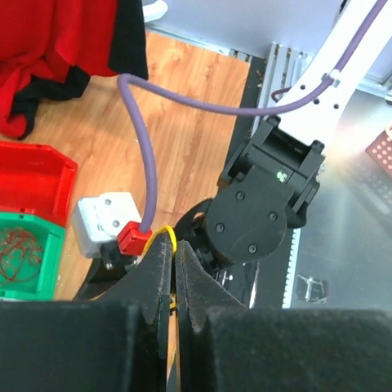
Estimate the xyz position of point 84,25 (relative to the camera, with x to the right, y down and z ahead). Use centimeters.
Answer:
(-16.5, -25.3, 51.1)

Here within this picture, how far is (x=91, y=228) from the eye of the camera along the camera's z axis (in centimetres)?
24.0

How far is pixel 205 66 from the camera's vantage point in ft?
2.615

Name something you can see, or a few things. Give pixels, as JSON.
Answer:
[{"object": "thin yellow cable", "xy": [171, 233]}]

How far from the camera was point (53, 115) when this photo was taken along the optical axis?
67.2 cm

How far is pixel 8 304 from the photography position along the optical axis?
0.033 metres

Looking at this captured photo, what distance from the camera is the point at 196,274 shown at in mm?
100

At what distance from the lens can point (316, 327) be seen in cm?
3.4

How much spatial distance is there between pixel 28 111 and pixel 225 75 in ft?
1.395

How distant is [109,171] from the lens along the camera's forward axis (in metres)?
0.646

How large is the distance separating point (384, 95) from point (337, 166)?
259mm

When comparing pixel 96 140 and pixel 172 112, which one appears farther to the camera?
pixel 172 112

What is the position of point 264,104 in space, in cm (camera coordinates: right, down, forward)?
(14.7, -19.9, 78.2)

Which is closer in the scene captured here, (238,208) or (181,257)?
(181,257)

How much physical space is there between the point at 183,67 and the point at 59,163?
1.199ft

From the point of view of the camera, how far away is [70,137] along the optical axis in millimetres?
659

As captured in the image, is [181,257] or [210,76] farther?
[210,76]

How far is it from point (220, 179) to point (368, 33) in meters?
0.179
